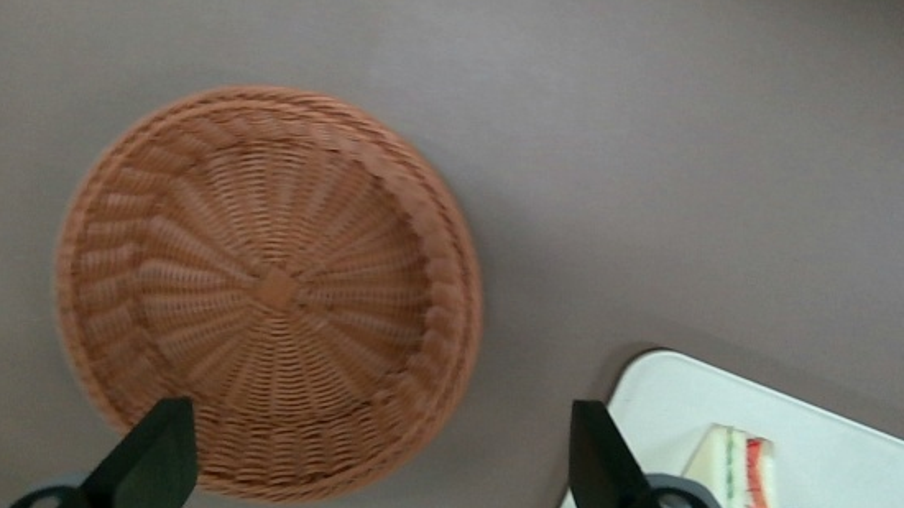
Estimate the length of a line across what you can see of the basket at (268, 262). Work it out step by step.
Actual span ≈ 28.9 cm
Edges: (94, 168), (449, 414)
Span in pixels = √((449 − 94)² + (414 − 168)²) = 432 px
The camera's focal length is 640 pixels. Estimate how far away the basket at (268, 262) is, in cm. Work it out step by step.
Depth = focal length × actual span ÷ span in pixels = 640 × 28.9 ÷ 432 = 42.8 cm
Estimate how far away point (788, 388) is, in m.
0.486
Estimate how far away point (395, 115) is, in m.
0.466
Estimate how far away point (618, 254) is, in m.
0.476
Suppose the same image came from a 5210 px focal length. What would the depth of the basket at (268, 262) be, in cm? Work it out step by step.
Depth = focal length × actual span ÷ span in pixels = 5210 × 28.9 ÷ 432 = 348.5 cm
